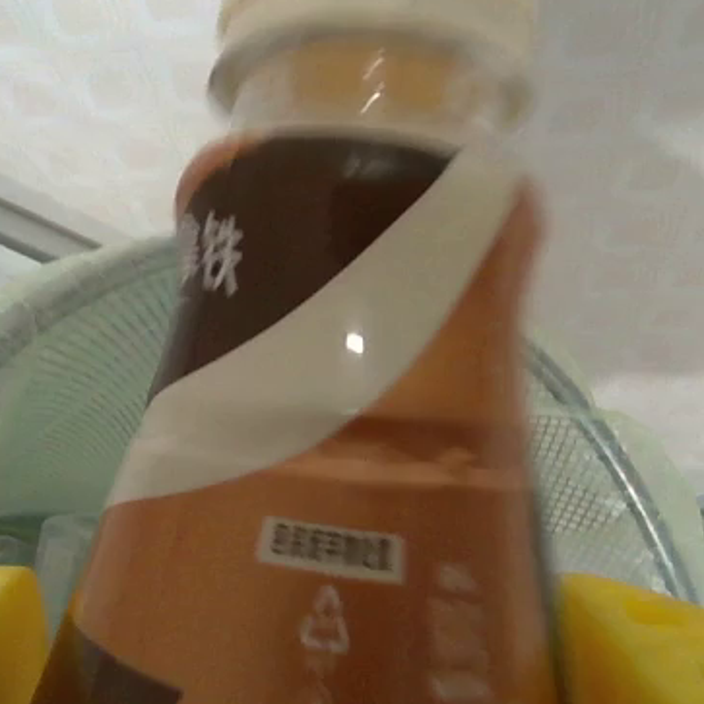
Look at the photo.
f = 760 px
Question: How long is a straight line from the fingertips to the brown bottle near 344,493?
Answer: The gap is 2.7 centimetres.

